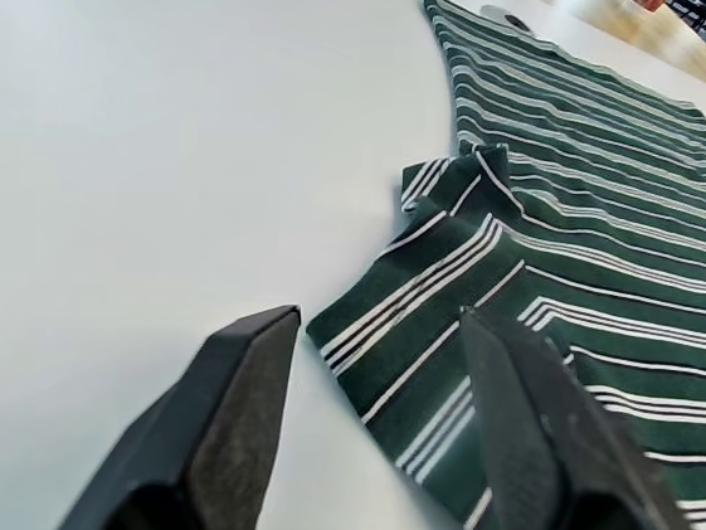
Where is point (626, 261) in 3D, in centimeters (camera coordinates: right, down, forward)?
(14.5, -0.2, 19.8)

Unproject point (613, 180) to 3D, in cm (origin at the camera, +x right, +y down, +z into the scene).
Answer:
(17.0, -5.5, 24.5)

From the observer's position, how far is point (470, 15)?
30.8 cm

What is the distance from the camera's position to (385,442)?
0.11 meters

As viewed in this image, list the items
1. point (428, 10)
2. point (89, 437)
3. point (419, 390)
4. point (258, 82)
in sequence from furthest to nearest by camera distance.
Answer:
point (428, 10) > point (258, 82) > point (419, 390) > point (89, 437)

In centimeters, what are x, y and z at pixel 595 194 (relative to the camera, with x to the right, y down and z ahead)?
(14.6, -4.2, 22.6)

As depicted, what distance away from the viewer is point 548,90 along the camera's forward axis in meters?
0.29

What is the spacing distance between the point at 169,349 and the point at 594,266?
0.19 meters

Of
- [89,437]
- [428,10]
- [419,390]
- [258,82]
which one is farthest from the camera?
[428,10]

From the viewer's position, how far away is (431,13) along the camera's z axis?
286 mm

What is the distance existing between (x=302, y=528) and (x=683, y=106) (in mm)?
494

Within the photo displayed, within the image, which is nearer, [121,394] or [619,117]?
[121,394]

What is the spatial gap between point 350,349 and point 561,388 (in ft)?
0.24

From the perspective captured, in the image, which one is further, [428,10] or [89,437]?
[428,10]

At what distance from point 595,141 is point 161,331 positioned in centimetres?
29.5

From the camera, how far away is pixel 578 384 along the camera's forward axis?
62mm

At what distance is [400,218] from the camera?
0.537 feet

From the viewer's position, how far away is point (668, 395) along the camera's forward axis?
155mm

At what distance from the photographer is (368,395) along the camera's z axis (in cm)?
11.9

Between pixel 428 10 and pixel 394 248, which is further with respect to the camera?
pixel 428 10

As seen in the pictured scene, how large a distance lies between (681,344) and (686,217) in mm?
125

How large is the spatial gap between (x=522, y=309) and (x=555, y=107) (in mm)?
192

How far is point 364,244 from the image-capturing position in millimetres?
150
